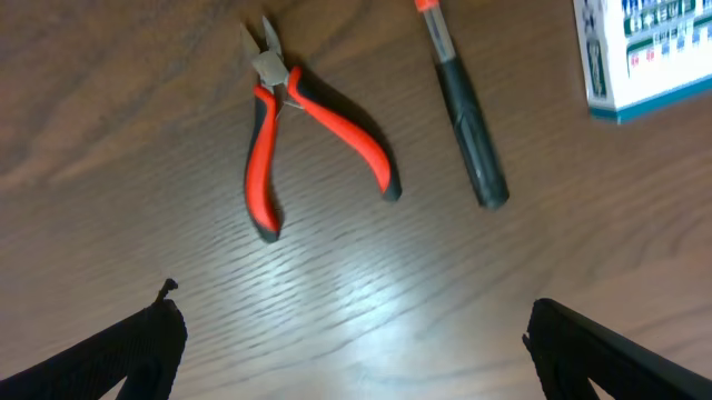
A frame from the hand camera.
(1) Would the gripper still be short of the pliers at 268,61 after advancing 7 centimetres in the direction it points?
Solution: Yes.
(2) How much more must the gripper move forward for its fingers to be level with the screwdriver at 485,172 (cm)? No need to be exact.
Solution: 10
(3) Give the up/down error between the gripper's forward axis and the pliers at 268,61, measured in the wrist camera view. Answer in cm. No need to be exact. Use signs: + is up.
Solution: 6
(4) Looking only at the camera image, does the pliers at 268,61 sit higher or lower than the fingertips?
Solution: Higher.
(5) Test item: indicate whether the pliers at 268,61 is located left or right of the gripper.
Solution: left
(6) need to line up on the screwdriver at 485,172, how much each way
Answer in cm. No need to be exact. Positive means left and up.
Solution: [-7, 1]
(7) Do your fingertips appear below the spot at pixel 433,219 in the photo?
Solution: Yes.
